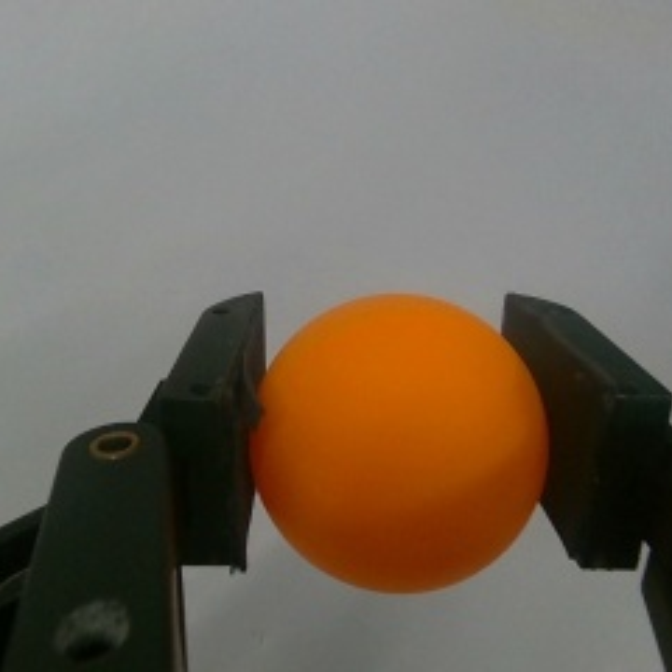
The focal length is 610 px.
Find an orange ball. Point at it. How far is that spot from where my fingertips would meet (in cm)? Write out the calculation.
Where the fingertips would meet: pixel (376, 347), depth: about 11.2 cm
Orange ball: pixel (401, 435), depth: about 7.9 cm
Ahead = object depth - fingertip depth = 7.9 - 11.2 = -3.3 cm
Right of the fingertips: about 0.0 cm
Down from the fingertips: about 1.1 cm
Straight-line distance = sqrt(ahead^2 + right^2 + down^2) = sqrt((-3.3)^2 + 0.0^2 + 1.1^2) = 3.5 cm
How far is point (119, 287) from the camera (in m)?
0.185
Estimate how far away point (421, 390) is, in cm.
8.1
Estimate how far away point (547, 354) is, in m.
0.092
